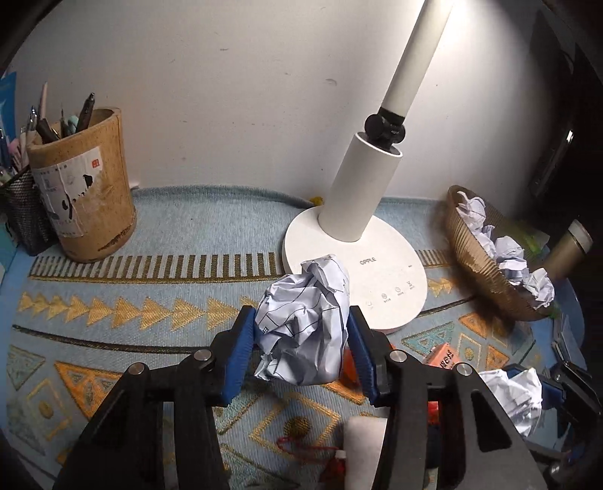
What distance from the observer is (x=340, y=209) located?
0.691 ft

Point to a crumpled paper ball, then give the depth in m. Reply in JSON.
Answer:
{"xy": [305, 323], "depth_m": 0.100}

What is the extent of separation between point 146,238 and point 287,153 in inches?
6.75

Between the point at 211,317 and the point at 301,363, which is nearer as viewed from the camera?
the point at 301,363

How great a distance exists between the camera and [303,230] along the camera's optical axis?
0.227 meters

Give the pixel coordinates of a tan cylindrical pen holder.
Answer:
(85,199)

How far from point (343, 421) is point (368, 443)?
0.036 m

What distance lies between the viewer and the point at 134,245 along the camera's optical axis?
0.182 m

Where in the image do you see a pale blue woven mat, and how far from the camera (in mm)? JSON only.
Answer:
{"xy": [196, 227], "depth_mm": 217}

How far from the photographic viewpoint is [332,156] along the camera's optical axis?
0.814ft

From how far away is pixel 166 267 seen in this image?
0.585 feet

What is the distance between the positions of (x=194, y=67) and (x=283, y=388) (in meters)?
0.271

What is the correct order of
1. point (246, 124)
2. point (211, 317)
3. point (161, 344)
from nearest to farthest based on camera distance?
point (161, 344) → point (211, 317) → point (246, 124)

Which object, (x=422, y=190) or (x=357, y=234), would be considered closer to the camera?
(x=357, y=234)

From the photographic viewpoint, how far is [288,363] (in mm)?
104

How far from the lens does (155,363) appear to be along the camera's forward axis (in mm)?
124

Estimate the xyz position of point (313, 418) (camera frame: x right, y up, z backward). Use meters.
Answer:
(0.010, -0.114, -0.128)

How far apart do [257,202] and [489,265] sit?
0.279 meters

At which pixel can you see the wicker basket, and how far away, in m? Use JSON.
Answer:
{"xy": [485, 271], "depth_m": 0.201}

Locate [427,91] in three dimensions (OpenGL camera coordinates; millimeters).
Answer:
(153, 190, -195)

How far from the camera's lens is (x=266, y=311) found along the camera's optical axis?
108 mm
